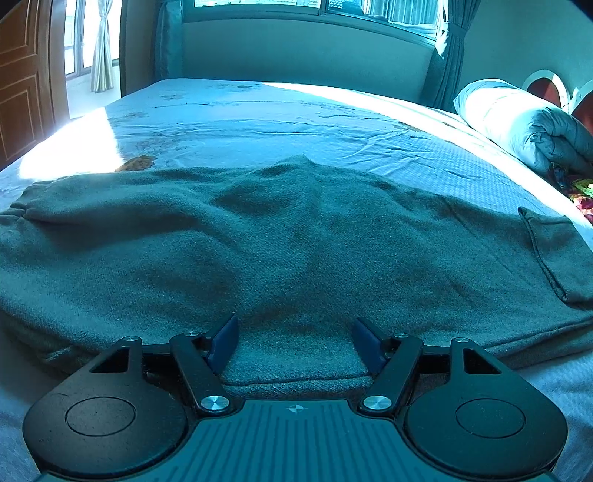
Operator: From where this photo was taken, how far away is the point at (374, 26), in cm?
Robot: 118.6 centimetres.
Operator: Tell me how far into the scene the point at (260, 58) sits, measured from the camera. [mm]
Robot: 1280 millimetres.
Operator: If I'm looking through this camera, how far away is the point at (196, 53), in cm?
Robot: 121.4 centimetres.
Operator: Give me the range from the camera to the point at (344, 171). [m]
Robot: 0.272 metres.
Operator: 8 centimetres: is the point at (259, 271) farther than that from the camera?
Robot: Yes.
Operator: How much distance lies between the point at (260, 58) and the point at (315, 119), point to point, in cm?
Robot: 118.1 centimetres.
